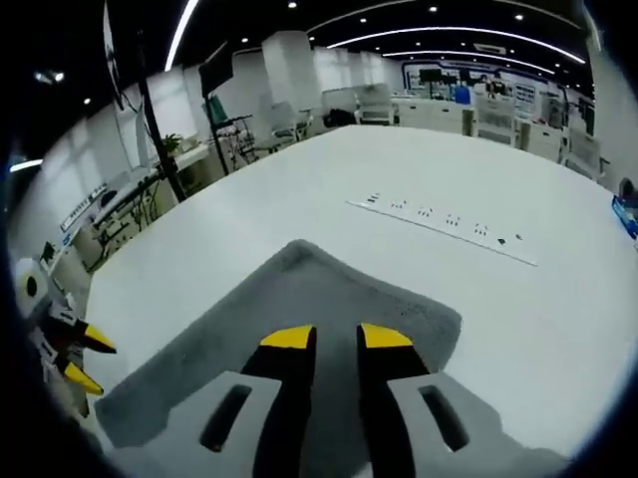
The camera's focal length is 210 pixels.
What's the camera depth reading for point (x=241, y=162)? Reply in plain English.
The depth at point (x=241, y=162) is 7.6 feet.

Is point (x=341, y=154) farther from the camera than point (x=415, y=119), or is it the other way around? Reply in plain English.
Comparing point (x=415, y=119) and point (x=341, y=154), the more distant object is point (x=415, y=119).

Given point (x=249, y=250) and point (x=426, y=128), return the one farther from the camera. Reply in plain English.
Of point (x=249, y=250) and point (x=426, y=128), the one sitting further away is point (x=426, y=128).

What's the depth of point (x=410, y=125) in this frame? Reply in plain English.
The z-distance from the camera to point (x=410, y=125) is 7.2 feet.

Estimate how far point (x=249, y=250) lies from point (x=410, y=125) in the physical scene. Reply in plain English.
The distance from point (x=410, y=125) to point (x=249, y=250) is 8.4 feet.

How far off is point (x=426, y=128) from point (x=415, y=119)? Reply in plain English.
From point (x=415, y=119) to point (x=426, y=128) it is 0.6 feet.

